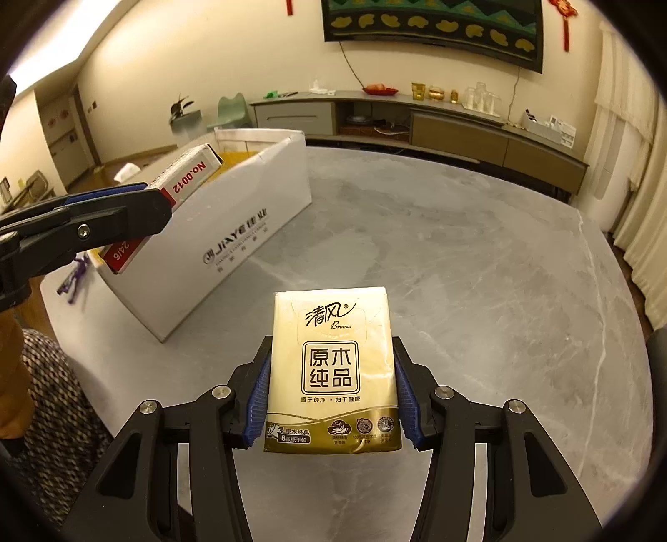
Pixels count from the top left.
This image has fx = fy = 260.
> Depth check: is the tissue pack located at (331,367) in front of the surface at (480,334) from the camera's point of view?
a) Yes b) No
a) Yes
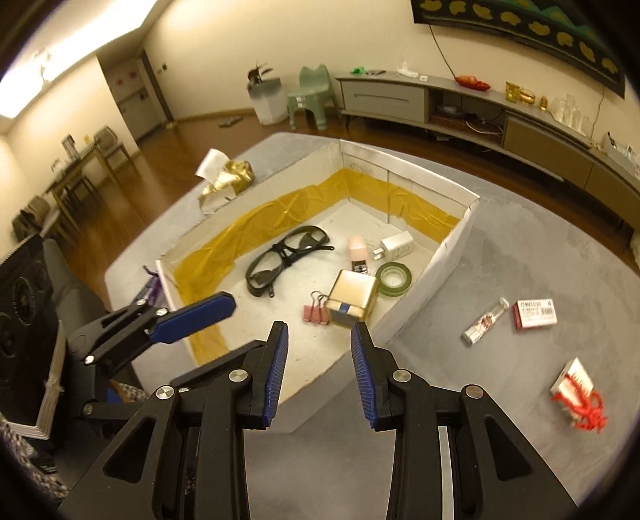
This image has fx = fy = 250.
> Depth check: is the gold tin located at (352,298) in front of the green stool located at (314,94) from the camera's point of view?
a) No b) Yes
b) Yes
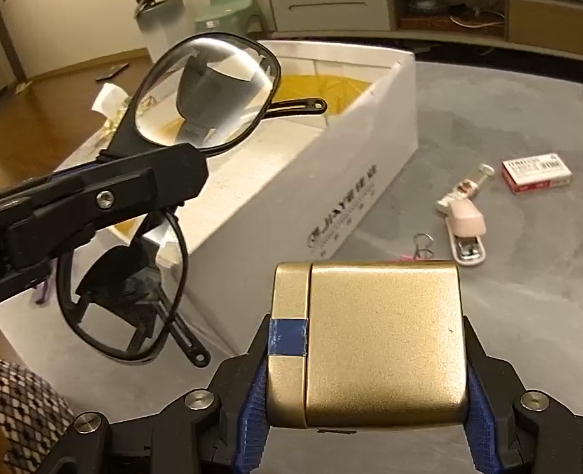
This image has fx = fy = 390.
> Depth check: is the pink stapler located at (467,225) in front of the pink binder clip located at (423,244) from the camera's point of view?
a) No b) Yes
b) Yes
